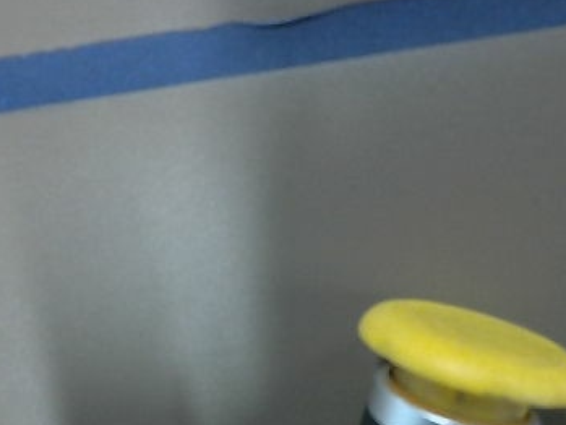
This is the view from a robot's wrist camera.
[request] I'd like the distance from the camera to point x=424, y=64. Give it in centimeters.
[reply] 14 cm.
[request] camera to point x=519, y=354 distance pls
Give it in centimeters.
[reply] 12 cm.
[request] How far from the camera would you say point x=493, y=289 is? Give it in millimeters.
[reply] 144 mm.
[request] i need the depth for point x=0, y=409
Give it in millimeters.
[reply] 153 mm.
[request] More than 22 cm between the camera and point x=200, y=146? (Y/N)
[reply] N.
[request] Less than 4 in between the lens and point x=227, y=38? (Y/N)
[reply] N.
